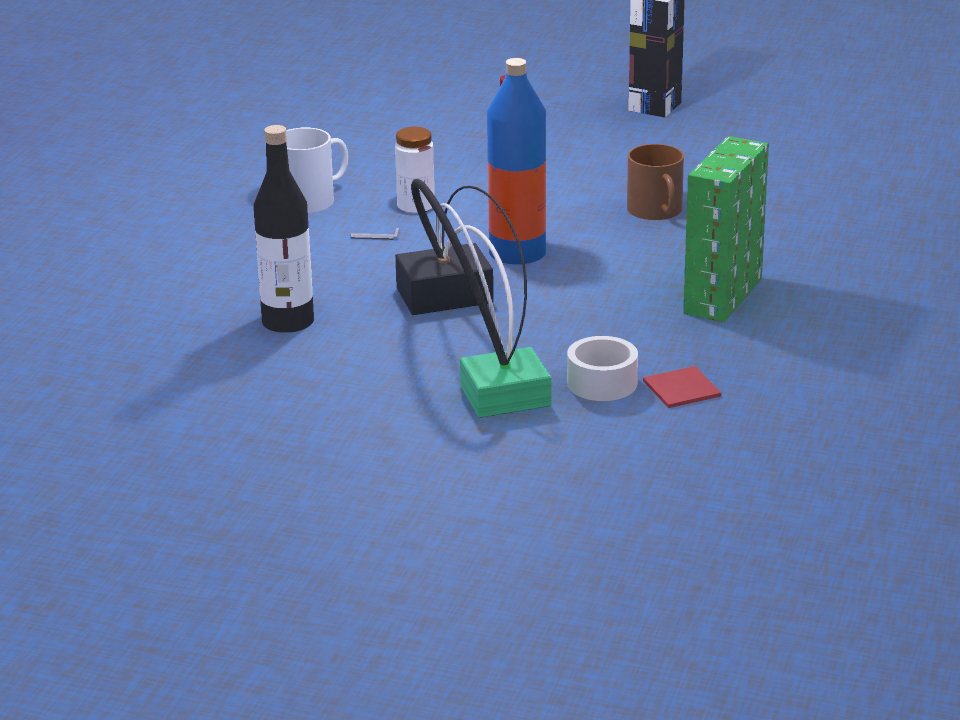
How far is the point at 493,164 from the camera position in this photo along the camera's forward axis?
3.304 meters

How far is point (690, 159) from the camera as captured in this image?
3.692m

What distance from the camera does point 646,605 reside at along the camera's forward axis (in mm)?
2594

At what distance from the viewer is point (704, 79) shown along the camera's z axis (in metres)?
3.995

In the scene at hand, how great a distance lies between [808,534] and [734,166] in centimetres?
64.2

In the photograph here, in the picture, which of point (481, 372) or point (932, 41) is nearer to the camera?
point (481, 372)

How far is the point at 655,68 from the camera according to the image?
381.2 centimetres

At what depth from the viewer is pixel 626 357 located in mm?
3048

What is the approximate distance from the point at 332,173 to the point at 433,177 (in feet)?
0.550

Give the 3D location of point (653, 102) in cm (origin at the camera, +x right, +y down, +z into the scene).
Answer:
(30.1, -44.7, 384.4)

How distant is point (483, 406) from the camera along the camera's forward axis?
2964 mm

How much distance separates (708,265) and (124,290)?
0.871 meters

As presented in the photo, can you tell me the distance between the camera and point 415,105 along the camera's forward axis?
3912 millimetres

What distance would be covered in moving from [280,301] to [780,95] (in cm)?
118.1

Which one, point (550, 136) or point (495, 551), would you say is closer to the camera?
point (495, 551)

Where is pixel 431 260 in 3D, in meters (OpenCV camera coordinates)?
(-0.071, -0.146, 3.252)

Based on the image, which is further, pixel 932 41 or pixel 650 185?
pixel 932 41
